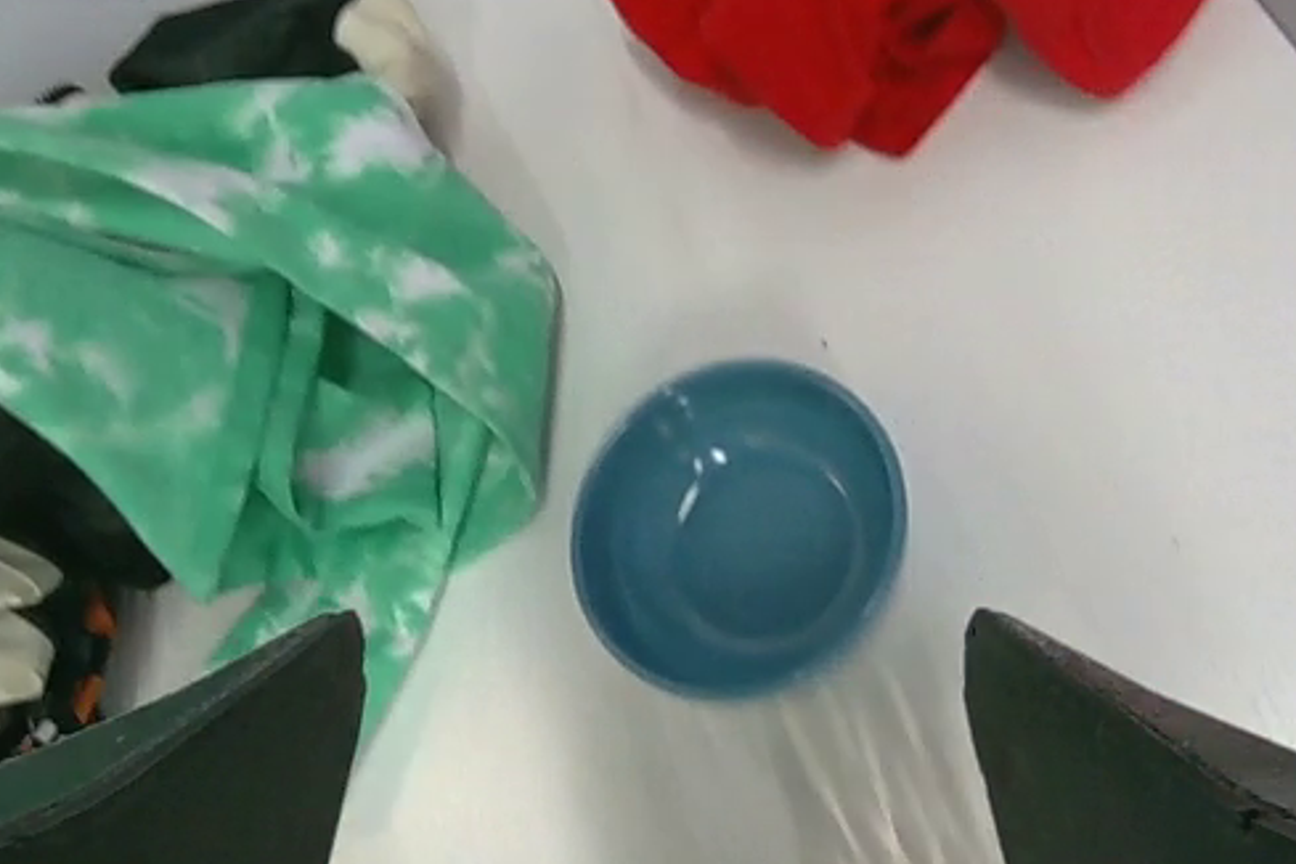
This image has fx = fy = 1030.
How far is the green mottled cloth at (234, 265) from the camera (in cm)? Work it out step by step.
Real size ≈ 18.5 cm
Edges: (64, 448), (392, 98)
Size in pixels = √((392 - 64)² + (448 - 98)²) = 480 px
Depth = focal length × real size / size in pixels = 1030 × 18.5 / 480 = 39.7 cm
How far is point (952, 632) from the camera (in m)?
0.357
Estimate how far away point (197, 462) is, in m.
0.374
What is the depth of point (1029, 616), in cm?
34.9
